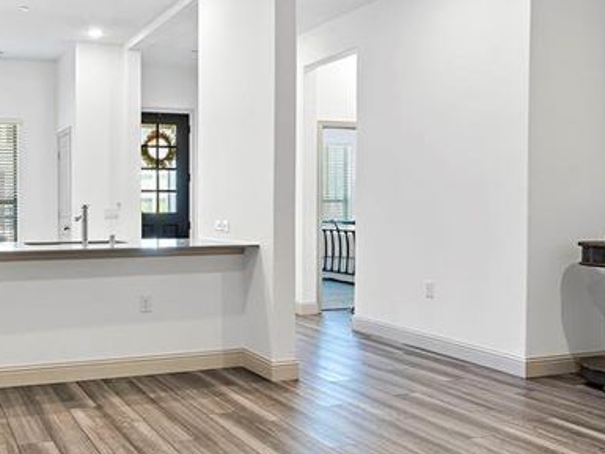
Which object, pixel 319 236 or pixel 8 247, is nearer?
pixel 8 247

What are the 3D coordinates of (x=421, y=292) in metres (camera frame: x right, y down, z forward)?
(0.90, 0.53, 5.86)

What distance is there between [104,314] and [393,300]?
2.63 meters

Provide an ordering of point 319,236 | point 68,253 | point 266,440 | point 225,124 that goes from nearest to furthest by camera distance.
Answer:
point 266,440, point 68,253, point 225,124, point 319,236

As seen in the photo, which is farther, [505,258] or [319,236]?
[319,236]

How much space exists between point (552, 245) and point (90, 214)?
433 centimetres

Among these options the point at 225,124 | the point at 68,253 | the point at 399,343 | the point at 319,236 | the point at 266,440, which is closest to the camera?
the point at 266,440

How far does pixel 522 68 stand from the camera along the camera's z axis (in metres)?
4.99

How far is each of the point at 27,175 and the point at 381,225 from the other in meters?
4.29

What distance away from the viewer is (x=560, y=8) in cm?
507

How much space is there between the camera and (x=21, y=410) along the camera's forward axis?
365cm

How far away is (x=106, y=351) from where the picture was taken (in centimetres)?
449

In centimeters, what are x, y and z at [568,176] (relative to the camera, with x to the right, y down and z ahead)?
(169, -33, 512)

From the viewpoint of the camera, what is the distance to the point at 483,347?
17.4 feet

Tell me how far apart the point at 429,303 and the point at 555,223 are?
3.76 ft

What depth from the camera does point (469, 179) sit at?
17.8ft

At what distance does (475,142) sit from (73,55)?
4.20 m

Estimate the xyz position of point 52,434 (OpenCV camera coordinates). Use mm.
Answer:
(-1235, 1033, 3305)

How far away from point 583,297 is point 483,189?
971 millimetres

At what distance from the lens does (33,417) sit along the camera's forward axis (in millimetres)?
3556

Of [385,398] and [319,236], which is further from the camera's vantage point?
[319,236]

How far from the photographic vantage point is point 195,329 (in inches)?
189

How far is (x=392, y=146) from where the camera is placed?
617 centimetres
